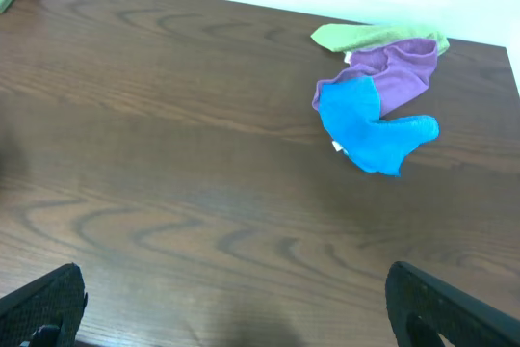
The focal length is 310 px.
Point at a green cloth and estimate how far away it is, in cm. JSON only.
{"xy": [343, 38], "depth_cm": 67.4}
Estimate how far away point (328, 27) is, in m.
0.685
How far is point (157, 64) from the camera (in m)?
0.638
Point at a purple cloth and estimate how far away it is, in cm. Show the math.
Location: (399, 64)
Edge pixels: (368, 49), (384, 114)
Span in the image = √((384 − 368)² + (114 − 49)²) = 67 px
True span ≈ 13.5 cm
Depth = focal length × true span ÷ span in the image = 310 × 13.5 ÷ 67 = 62.5 cm
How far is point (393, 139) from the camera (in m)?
0.510
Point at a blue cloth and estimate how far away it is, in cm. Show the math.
Location: (377, 141)
Edge pixels: (321, 94), (411, 152)
Span in the image = √((411 − 321)² + (152 − 94)²) = 107 px
True span ≈ 18.9 cm
Depth = focal length × true span ÷ span in the image = 310 × 18.9 ÷ 107 = 54.8 cm
